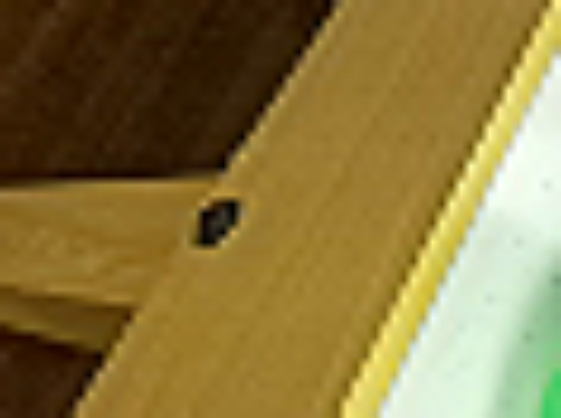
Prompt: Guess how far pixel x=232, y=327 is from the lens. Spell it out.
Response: three hundred millimetres

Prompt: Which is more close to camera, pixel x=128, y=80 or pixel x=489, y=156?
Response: pixel x=489, y=156

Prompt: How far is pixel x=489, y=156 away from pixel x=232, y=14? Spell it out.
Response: nine hundred thirty-three millimetres

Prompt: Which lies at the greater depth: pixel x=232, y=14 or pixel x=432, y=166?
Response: pixel x=232, y=14

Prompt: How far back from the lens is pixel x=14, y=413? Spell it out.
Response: nine hundred ninety-two millimetres

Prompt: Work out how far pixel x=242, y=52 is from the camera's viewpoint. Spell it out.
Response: one thousand one hundred sixty-seven millimetres

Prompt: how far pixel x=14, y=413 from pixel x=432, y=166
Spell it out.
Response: eight hundred twenty-seven millimetres

